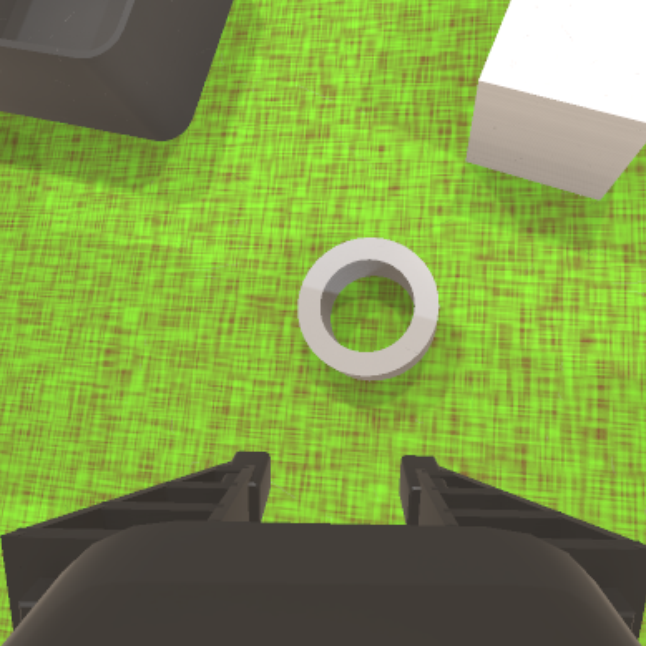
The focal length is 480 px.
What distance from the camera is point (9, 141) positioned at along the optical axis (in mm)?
230

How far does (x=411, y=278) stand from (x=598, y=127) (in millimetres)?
69

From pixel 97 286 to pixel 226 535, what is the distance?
0.566 ft

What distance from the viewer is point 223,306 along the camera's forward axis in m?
0.192

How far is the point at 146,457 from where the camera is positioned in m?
0.186

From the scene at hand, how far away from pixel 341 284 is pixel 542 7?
0.343ft

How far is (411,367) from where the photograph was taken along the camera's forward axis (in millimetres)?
171

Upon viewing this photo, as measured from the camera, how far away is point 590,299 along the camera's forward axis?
0.537ft

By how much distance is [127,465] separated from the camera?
7.37 inches

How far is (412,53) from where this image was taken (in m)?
0.197

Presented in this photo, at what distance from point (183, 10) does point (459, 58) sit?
4.27 inches

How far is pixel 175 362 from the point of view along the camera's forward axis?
0.192 m

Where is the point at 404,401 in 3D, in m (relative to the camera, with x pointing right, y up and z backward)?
(0.030, -0.028, -0.170)

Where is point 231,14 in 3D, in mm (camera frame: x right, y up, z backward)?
(-40, 136, -220)

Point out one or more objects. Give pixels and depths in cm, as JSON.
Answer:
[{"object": "block", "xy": [592, 44], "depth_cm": 13.5}]
